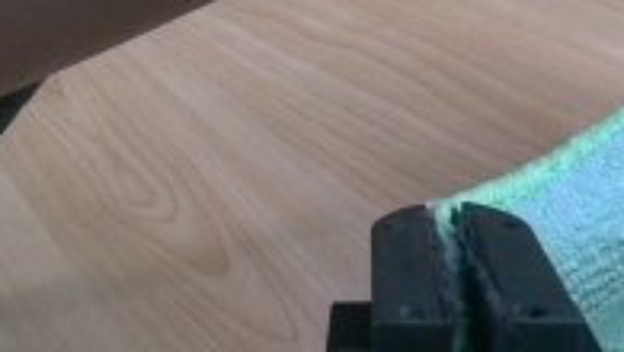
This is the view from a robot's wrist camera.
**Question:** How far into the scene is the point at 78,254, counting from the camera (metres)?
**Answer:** 0.256 m

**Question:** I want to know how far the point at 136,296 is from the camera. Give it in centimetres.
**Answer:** 23.5 cm

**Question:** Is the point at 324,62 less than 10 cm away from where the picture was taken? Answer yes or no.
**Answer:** no

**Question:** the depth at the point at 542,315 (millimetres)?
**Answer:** 73 mm

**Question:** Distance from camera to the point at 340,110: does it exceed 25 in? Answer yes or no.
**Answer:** no

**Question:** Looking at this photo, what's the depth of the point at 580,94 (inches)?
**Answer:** 10.7 in

